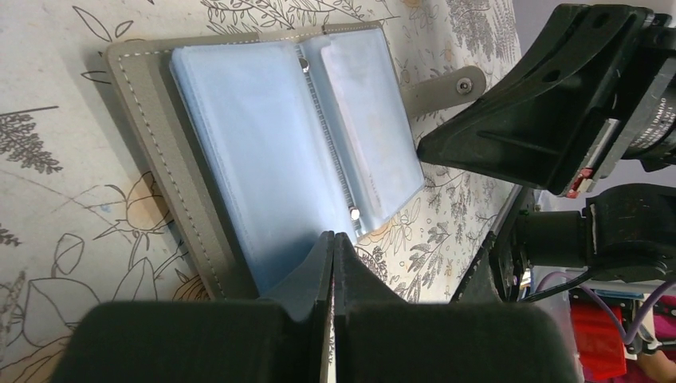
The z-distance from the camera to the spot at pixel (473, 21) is 35.7 cm.
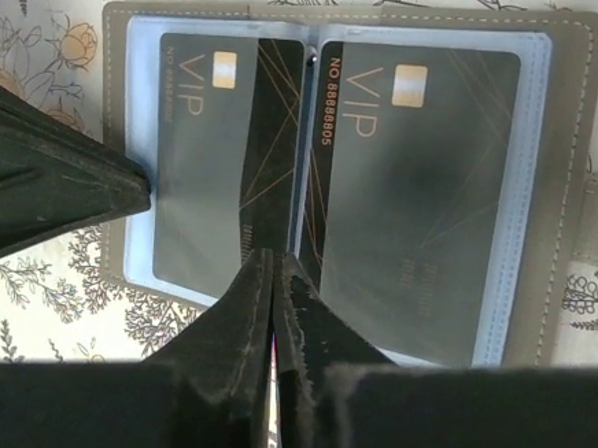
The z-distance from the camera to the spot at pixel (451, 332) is 16.5 cm.
